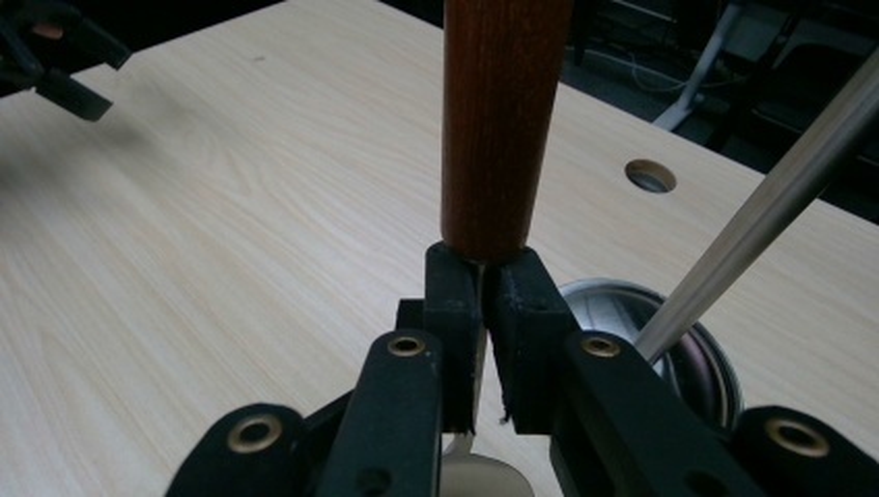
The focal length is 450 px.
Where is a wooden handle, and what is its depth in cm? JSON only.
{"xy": [504, 34], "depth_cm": 6.6}
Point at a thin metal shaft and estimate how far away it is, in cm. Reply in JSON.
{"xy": [838, 133], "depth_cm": 14.9}
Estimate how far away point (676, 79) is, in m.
1.78
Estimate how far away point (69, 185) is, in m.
0.39
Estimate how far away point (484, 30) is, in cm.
6.7
